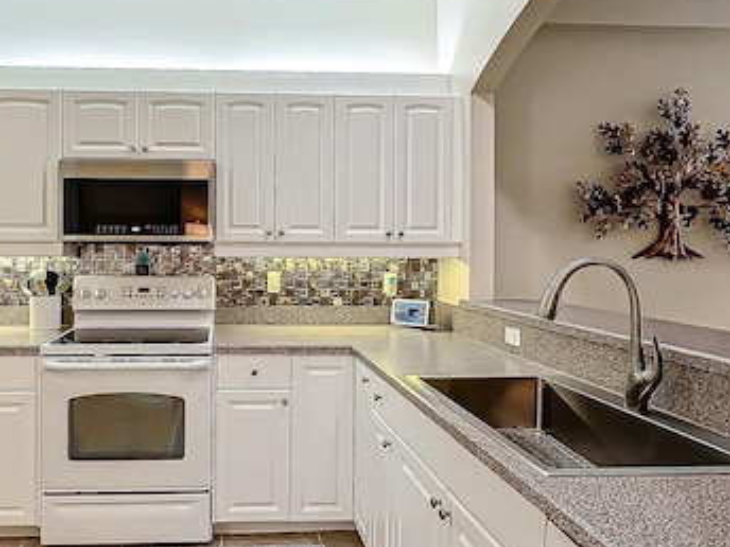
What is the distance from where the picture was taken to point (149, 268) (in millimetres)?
3566

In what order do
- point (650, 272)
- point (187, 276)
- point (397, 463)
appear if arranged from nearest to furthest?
point (397, 463), point (187, 276), point (650, 272)

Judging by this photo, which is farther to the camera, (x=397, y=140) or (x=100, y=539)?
(x=397, y=140)

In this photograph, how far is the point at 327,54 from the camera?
151 inches

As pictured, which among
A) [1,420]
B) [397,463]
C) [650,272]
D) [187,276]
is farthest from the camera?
[650,272]

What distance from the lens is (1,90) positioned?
3178mm

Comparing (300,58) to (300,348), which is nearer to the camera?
(300,348)

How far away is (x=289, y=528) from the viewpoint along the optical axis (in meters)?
3.28

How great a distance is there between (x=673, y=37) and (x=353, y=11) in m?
1.73

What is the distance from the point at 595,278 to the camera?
164 inches

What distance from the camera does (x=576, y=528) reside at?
1242mm

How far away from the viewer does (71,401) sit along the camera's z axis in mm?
2949

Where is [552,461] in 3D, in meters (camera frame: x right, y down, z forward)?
(0.52, 0.53, 2.19)

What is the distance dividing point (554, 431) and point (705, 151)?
233 cm

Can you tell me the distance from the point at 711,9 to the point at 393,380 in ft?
9.03

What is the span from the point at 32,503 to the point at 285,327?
147cm

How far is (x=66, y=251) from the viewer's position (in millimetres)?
3354

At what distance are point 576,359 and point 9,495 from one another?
2.37 meters

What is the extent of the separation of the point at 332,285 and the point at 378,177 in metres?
0.65

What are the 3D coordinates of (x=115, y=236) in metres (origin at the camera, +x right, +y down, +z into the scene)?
(-1.20, -0.18, 3.28)

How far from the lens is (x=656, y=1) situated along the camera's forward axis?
3810 millimetres

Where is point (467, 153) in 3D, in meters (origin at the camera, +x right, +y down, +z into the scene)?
(0.49, -0.60, 3.63)

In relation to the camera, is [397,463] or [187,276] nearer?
[397,463]
